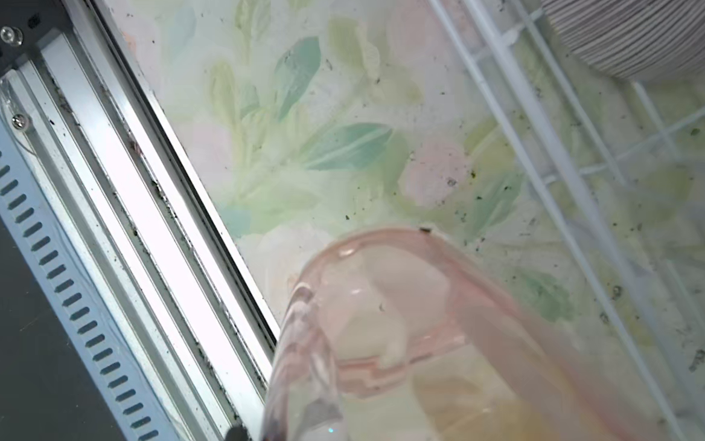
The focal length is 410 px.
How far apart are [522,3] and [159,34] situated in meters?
0.206

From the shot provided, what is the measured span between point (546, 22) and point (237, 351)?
25.5 centimetres

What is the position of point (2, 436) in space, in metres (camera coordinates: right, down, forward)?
(-0.275, 0.161, 0.267)

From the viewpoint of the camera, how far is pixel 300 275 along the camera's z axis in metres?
0.259

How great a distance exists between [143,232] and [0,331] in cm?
14.1

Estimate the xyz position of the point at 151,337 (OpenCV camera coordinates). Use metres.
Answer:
(-0.141, 0.078, 0.261)

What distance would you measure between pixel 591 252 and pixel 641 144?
59 millimetres

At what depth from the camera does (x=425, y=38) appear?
0.791 feet

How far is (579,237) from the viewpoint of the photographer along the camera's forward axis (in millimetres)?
263

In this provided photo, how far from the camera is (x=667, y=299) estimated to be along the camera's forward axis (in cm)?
27.1

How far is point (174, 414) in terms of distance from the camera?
0.269 meters

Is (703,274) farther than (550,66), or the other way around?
(703,274)

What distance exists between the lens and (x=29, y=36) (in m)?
0.218

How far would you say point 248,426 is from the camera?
0.275m

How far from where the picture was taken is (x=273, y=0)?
0.232 m
